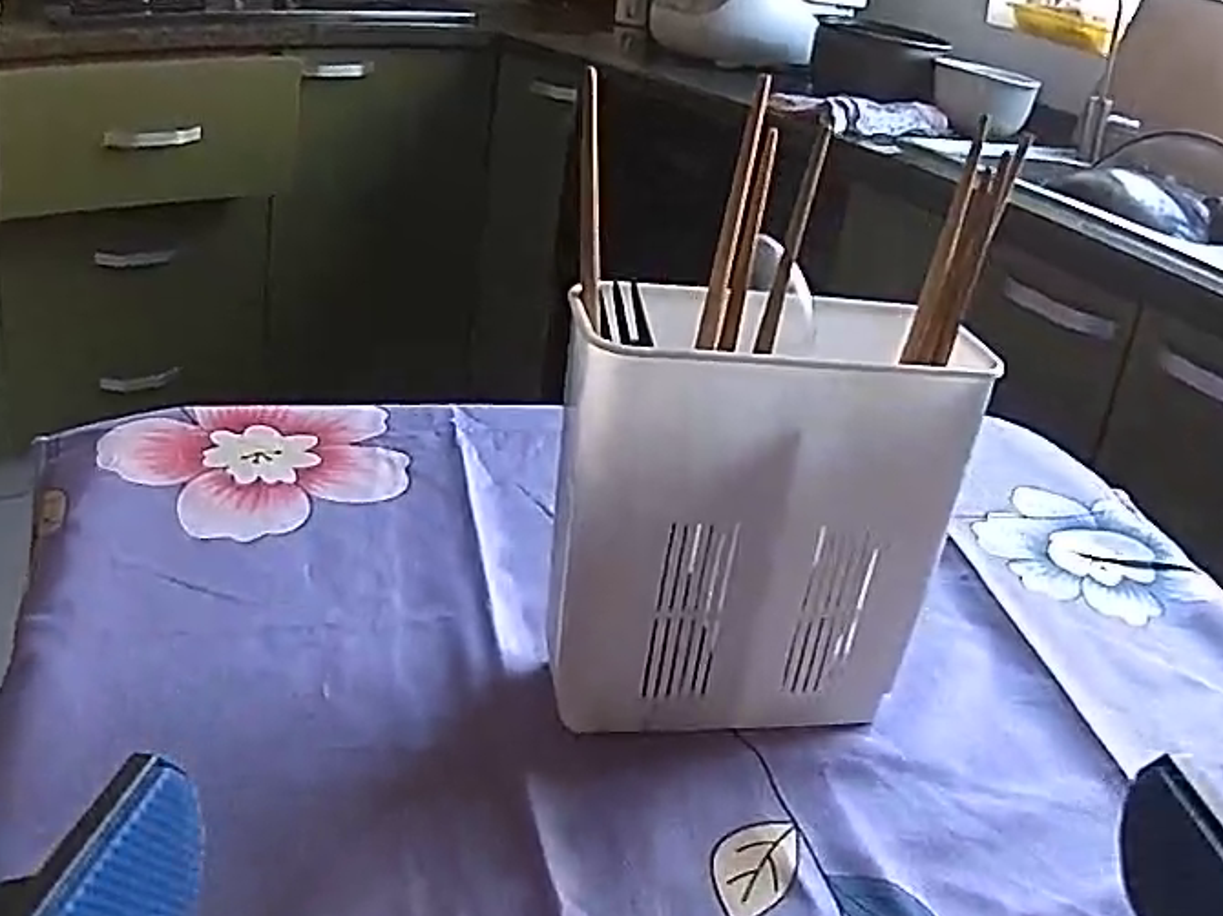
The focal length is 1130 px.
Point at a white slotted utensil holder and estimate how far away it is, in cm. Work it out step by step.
Location: (758, 522)
Endpoints: (558, 503), (946, 526)
Size in the image = √((946 - 558)² + (526 - 503)²) = 389 px
Physical size ≈ 13.9 cm
Depth = focal length · physical size / size in the image = 1130 · 13.9 / 389 = 40.4 cm
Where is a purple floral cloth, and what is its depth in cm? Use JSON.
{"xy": [376, 725], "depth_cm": 40.0}
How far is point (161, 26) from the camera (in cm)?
151.6
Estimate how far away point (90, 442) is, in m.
0.555
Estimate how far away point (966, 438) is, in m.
0.378
